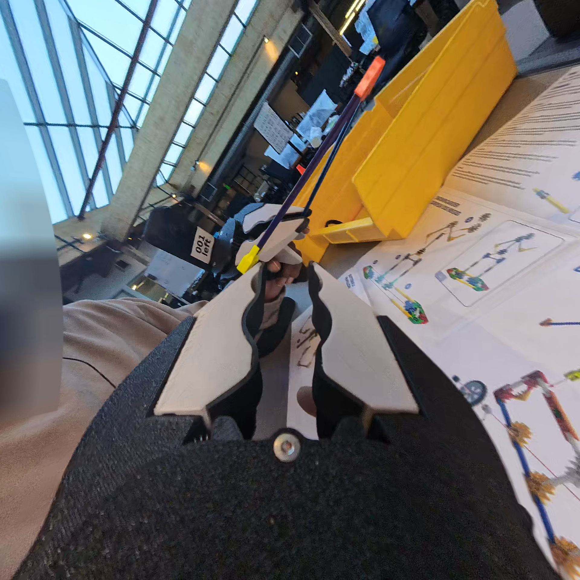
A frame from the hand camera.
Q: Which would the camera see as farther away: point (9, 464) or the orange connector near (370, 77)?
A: point (9, 464)
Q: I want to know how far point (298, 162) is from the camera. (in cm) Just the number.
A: 285.3
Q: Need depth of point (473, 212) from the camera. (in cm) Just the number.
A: 23.1
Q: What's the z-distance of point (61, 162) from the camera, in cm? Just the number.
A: 488.6
